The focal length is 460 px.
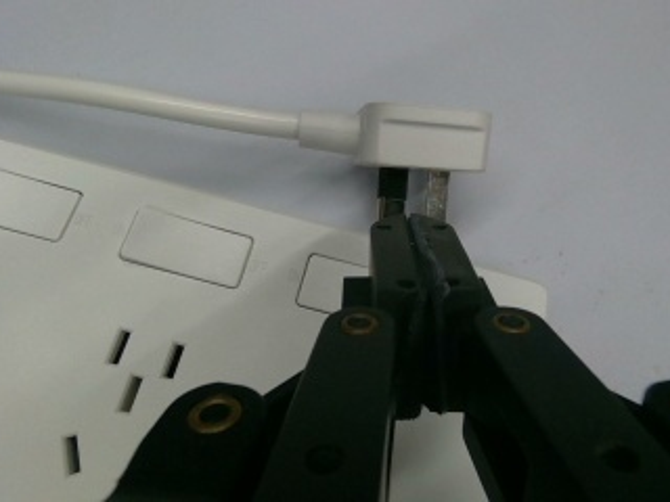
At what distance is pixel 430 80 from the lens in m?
0.165

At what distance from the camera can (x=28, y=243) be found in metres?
0.115

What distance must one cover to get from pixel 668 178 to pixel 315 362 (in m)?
0.160

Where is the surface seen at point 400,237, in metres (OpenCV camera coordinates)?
(0.014, -0.003, 0.095)

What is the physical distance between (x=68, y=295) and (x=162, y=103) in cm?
5.6

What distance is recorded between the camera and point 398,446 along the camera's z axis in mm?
104

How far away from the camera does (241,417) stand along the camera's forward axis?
60 millimetres

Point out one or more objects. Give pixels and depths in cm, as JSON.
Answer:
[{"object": "power strip", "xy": [91, 346], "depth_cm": 10.9}]

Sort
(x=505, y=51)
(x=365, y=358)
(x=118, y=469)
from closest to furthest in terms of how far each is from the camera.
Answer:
(x=365, y=358) < (x=118, y=469) < (x=505, y=51)

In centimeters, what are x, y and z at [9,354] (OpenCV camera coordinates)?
(-7.2, 2.3, 10.7)

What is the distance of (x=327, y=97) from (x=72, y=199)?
86 mm

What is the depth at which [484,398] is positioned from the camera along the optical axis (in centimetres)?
6.9

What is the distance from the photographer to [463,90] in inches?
6.45

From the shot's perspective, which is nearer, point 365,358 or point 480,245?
point 365,358

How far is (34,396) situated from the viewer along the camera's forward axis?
105 millimetres

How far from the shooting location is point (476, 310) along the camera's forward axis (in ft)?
0.253

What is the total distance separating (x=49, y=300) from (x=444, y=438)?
9.8cm

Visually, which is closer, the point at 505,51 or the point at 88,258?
the point at 88,258
